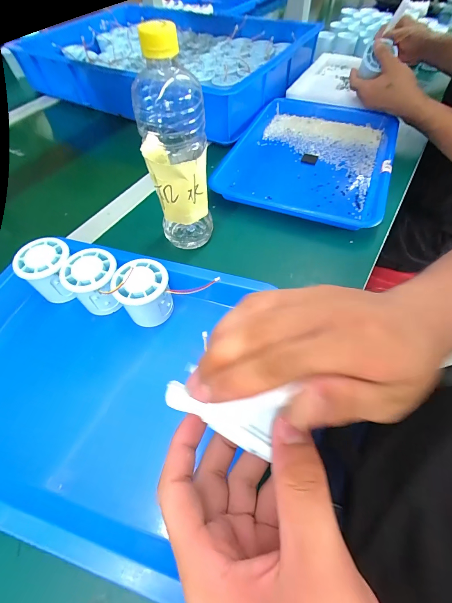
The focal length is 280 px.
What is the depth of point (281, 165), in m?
0.468
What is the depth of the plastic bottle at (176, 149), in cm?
30.5
